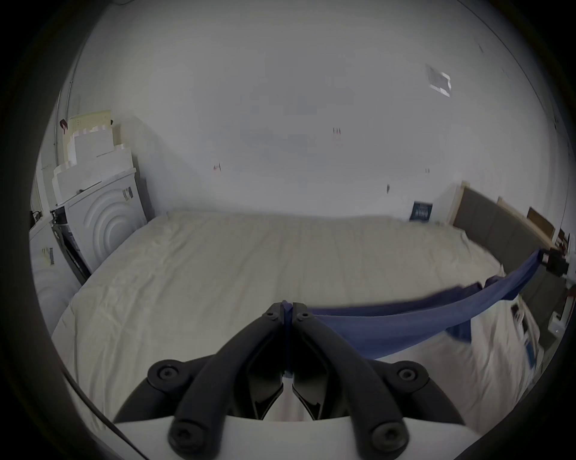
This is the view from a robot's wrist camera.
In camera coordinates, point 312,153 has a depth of 31.8 in.
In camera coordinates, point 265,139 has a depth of 30.9 in.
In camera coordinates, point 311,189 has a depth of 35.4 in.
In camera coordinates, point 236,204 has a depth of 38.3 in.
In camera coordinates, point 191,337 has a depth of 12.2 in.
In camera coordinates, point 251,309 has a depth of 15.7 in.
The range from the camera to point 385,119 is 26.4 in.
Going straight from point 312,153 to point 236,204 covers 20.5 in.
